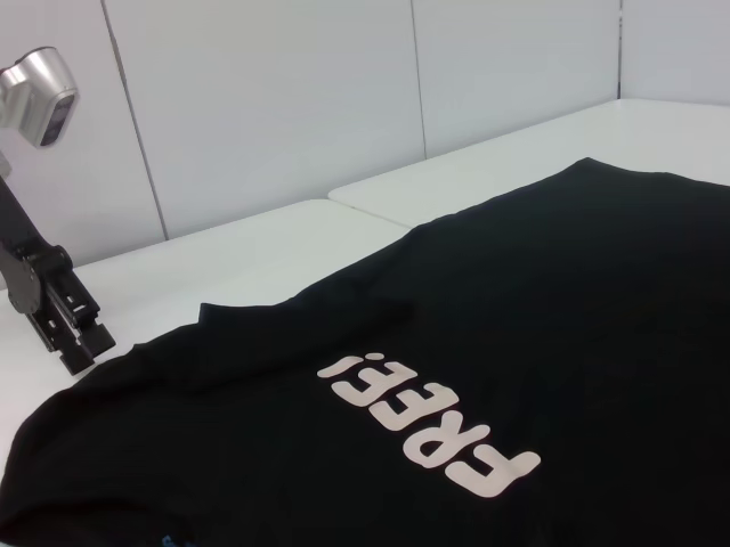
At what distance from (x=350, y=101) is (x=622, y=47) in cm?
49.1

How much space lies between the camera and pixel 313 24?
83.3 centimetres

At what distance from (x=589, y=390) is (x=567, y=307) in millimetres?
111

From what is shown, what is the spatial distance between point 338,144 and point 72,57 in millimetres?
327

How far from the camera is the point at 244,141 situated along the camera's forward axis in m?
0.829

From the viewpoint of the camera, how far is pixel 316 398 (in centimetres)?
44.8

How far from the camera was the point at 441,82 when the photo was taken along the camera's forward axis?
959 mm

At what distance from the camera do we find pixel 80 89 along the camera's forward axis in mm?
719

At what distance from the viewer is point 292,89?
84.2cm

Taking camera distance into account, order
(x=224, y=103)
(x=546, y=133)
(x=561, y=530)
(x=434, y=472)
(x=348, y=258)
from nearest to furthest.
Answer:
1. (x=561, y=530)
2. (x=434, y=472)
3. (x=348, y=258)
4. (x=224, y=103)
5. (x=546, y=133)

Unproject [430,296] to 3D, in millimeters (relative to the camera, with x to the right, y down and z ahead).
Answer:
(48, 17, 564)

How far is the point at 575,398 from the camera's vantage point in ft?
1.354

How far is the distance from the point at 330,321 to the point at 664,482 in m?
0.272

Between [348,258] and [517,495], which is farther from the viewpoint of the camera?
[348,258]

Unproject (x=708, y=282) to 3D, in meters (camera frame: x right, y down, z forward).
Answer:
(0.254, 0.005, 0.526)

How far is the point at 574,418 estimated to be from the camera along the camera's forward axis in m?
0.394

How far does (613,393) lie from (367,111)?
0.593m

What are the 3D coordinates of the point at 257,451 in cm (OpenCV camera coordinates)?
(-6.6, 10.3, 40.4)

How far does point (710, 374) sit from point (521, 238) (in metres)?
0.261

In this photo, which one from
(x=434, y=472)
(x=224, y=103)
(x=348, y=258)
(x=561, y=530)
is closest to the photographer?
(x=561, y=530)

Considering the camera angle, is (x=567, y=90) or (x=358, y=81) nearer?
(x=358, y=81)

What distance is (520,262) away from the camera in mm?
602

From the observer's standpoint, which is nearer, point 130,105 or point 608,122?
point 130,105
